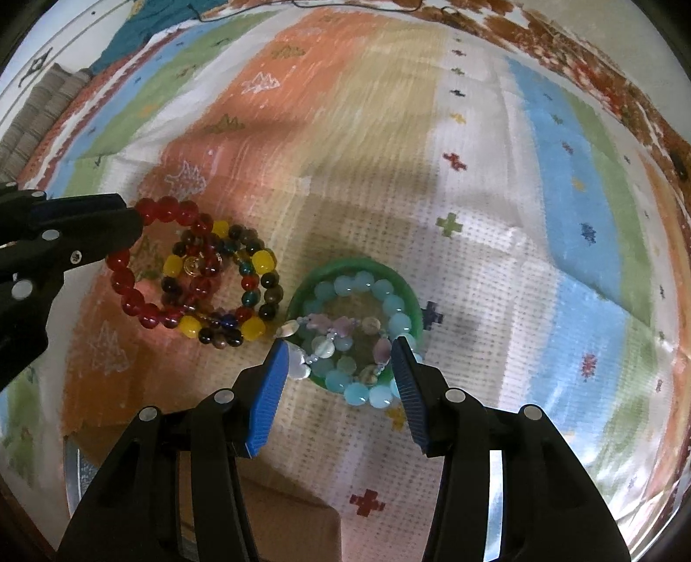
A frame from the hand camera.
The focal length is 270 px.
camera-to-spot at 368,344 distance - 131 mm
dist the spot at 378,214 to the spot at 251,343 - 105 mm
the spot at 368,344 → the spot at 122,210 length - 128 mm
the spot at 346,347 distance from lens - 128 mm
